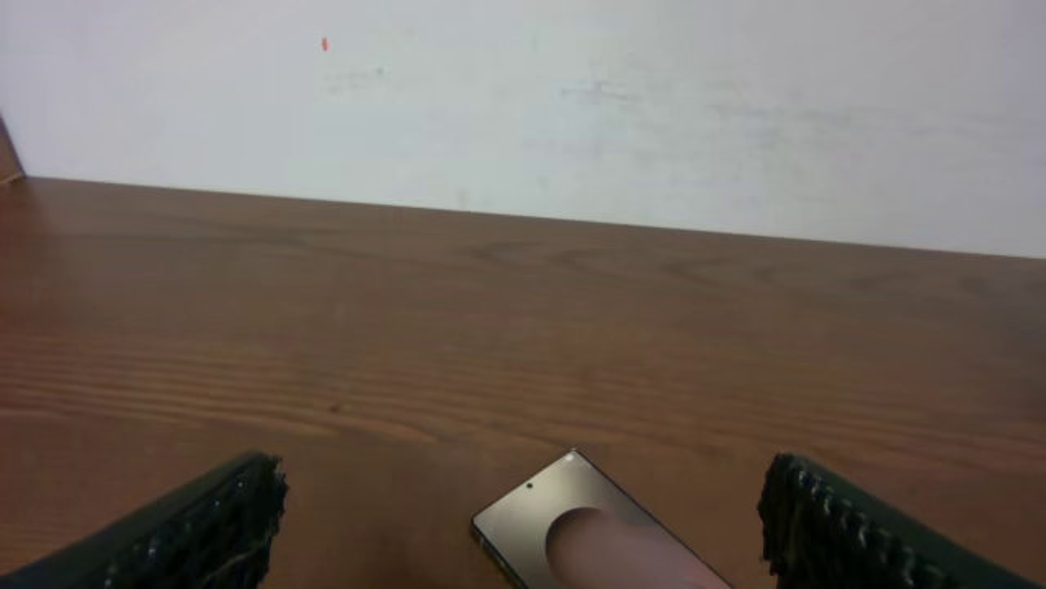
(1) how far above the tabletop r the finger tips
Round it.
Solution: 17cm
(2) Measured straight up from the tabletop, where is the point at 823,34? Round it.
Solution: 21cm
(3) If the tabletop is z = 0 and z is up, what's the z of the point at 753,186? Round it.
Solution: 5cm
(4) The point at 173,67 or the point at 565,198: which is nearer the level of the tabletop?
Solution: The point at 565,198
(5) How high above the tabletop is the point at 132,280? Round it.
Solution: 0cm
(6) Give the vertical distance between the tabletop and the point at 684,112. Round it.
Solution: 13cm
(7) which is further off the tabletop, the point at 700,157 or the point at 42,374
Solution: The point at 700,157
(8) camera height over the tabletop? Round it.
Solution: 25cm
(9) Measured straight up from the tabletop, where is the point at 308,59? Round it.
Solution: 15cm
